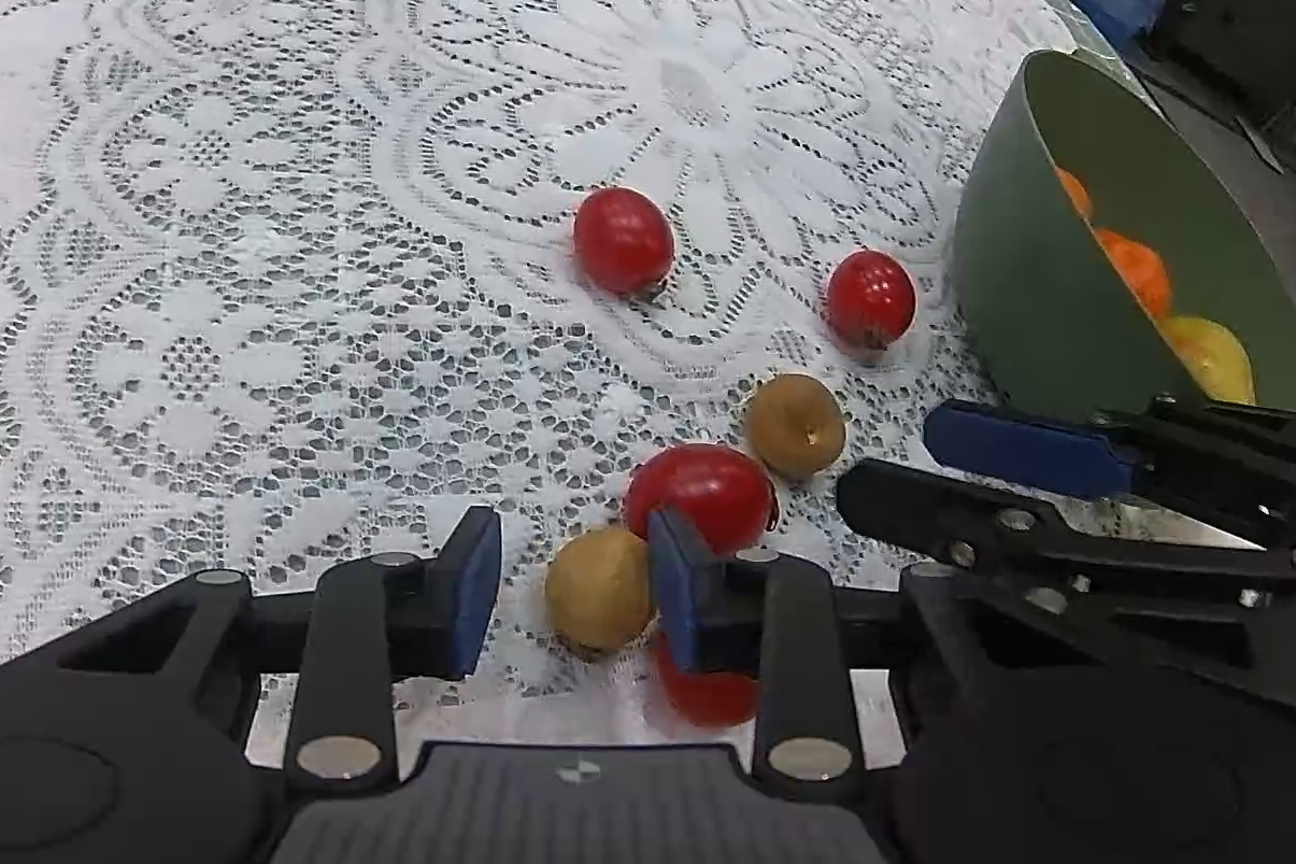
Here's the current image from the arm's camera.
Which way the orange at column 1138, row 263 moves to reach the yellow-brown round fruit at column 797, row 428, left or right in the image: left.
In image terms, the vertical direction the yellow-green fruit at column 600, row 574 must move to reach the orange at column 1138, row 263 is up.
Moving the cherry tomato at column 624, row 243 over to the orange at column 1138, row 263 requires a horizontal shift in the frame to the right.
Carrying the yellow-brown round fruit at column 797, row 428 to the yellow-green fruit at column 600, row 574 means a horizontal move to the left in the frame.
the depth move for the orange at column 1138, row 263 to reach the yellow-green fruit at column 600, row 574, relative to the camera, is closer
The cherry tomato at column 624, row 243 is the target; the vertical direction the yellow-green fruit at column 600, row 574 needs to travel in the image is up.
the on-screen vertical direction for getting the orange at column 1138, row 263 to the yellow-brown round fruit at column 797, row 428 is down
